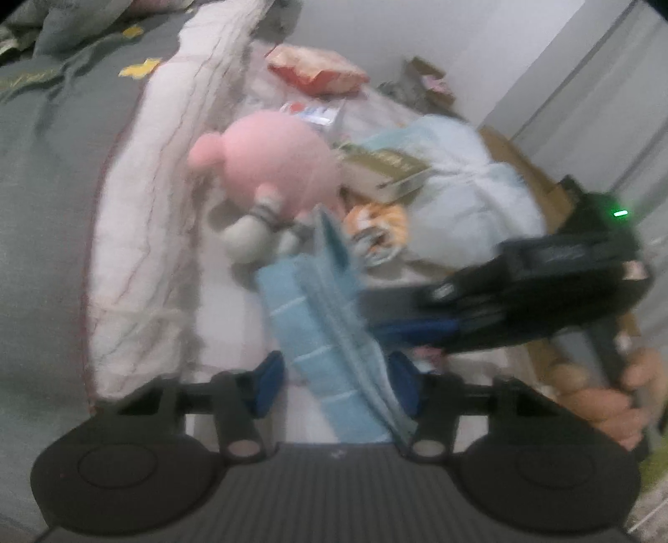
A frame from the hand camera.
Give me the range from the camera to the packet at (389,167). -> Approximately 25.4 cm
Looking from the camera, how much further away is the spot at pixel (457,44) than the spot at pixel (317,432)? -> Approximately 135.7 cm
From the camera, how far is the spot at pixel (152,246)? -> Approximately 12.8 cm
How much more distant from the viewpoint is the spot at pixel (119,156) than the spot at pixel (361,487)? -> Approximately 7.9 cm
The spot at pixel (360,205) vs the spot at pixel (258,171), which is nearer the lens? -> The spot at pixel (258,171)
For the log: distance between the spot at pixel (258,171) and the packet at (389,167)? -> Approximately 12.4 cm
